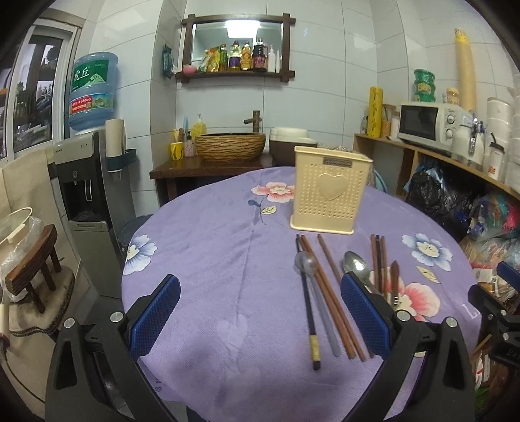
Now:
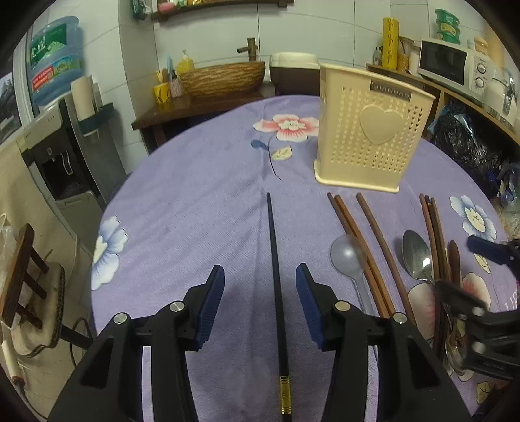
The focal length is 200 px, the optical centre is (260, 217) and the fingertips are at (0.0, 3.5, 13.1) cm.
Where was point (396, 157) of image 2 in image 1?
[346, 207]
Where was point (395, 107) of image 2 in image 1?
[341, 173]
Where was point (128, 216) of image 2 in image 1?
[156, 236]
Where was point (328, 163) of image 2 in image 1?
[297, 214]
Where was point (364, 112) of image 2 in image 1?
[319, 178]
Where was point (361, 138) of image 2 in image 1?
[319, 196]
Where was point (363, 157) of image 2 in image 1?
[322, 210]
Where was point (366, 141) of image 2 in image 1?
[323, 198]
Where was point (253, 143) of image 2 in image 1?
[249, 202]
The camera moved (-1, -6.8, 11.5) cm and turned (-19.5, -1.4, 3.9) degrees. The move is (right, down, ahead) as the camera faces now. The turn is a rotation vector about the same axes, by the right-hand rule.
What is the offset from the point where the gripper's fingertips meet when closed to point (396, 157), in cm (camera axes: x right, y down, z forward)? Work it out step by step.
In image 1: (346, 207)
Lens distortion: too large to triangulate
Depth ≈ 20.5 cm
Right of the camera ≈ 17.6 cm
Down from the camera ≈ -7.8 cm
Offset = (right, down, depth) - fingertips = (17.6, -7.8, 20.5) - (0.0, 3.5, 13.1) = (17.6, -11.3, 7.4) cm
Would closing now pinch that exact spot? no
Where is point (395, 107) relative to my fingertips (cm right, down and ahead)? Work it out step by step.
In image 1: (341, 173)
Lens distortion: too large to triangulate
Depth ≈ 15.8 cm
Right of the camera ≈ 15.0 cm
Down from the camera ≈ -12.2 cm
Offset = (right, down, depth) - fingertips = (15.0, -12.2, 15.8) - (0.0, 3.5, 13.1) = (15.0, -15.7, 2.7) cm
Would closing now pinch that exact spot? no
